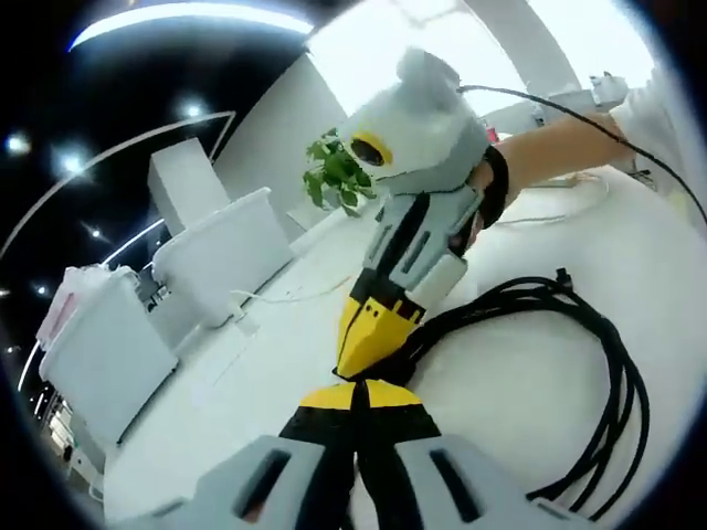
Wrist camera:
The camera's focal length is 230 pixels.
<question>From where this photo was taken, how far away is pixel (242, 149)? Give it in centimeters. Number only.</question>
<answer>309.2</answer>
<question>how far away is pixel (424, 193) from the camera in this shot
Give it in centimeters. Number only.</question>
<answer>13.7</answer>
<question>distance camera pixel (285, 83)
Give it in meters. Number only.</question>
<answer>2.192</answer>
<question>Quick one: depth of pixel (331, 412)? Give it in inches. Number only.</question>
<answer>2.9</answer>
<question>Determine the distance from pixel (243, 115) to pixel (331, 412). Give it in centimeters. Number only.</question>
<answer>404.5</answer>
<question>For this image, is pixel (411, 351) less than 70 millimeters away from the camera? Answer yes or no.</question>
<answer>no</answer>
